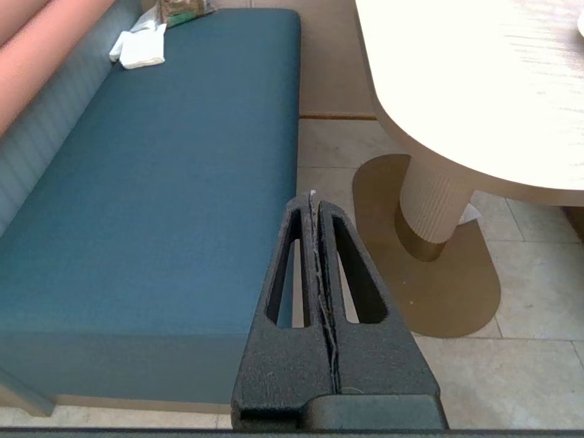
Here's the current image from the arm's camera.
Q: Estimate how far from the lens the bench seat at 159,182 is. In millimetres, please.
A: It's 736 millimetres away.
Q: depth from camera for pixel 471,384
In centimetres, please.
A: 94.1 centimetres.
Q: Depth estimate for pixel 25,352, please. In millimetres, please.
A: 601 millimetres, roughly.
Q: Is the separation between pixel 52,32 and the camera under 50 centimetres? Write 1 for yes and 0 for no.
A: 0
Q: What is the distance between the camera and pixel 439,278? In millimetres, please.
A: Its depth is about 1109 millimetres.
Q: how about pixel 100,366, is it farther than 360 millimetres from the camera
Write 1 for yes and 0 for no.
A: 1
